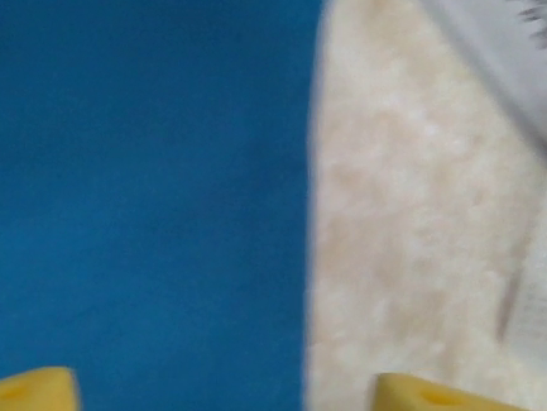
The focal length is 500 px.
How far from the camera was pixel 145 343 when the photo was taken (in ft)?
0.767

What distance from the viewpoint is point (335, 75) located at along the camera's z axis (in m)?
0.327

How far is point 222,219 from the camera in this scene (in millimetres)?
261

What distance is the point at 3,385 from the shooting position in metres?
0.078

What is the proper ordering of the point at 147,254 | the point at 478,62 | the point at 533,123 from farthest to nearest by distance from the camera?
the point at 533,123, the point at 478,62, the point at 147,254

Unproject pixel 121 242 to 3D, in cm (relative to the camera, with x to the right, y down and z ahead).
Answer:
(-7.0, 1.7, 22.5)

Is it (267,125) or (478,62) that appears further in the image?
(478,62)

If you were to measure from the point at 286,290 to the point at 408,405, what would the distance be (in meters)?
0.213

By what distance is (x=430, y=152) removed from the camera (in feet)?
1.290

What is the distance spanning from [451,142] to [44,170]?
31.8 centimetres

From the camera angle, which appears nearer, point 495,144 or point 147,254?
point 147,254

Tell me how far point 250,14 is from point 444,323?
284mm

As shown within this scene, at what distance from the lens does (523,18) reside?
402 mm

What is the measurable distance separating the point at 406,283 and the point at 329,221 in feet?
0.311

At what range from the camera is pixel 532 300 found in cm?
45.4

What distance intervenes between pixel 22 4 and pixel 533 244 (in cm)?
46.6

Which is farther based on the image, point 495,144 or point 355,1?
point 495,144

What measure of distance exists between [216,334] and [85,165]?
0.111 m

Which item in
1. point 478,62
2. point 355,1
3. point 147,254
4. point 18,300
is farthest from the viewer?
point 478,62

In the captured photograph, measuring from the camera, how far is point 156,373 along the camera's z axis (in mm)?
238

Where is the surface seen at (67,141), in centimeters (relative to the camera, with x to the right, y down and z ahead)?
(-9.0, -2.8, 20.9)

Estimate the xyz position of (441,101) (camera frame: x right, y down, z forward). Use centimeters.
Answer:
(12.9, -8.0, 40.1)

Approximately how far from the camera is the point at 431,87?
15.43 inches
